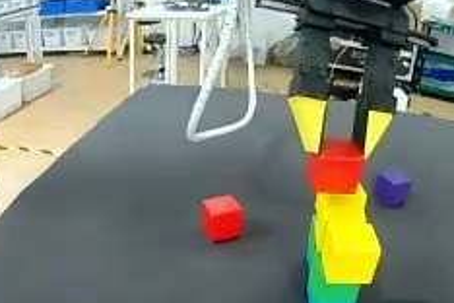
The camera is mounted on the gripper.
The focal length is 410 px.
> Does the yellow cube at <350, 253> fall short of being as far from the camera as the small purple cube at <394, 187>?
yes
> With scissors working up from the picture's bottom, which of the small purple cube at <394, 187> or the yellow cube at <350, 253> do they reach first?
the yellow cube
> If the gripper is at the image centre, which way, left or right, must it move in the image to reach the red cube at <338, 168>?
right
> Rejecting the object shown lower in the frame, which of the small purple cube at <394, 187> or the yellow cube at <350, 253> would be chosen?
the small purple cube
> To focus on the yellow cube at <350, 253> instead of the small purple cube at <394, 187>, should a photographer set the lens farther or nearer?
nearer
